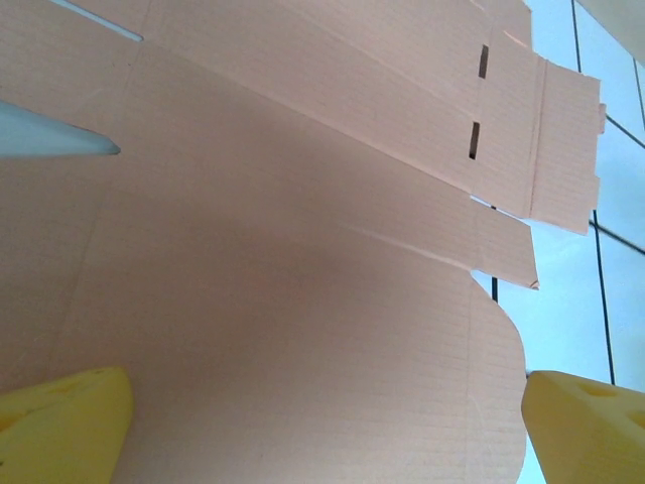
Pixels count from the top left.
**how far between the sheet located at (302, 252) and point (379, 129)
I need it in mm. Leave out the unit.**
67

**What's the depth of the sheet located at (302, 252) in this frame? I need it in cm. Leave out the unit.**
13.5

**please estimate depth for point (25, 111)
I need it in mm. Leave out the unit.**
101

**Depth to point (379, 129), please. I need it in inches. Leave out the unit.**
6.6

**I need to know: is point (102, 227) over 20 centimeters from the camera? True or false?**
false

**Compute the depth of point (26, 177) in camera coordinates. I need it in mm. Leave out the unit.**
99

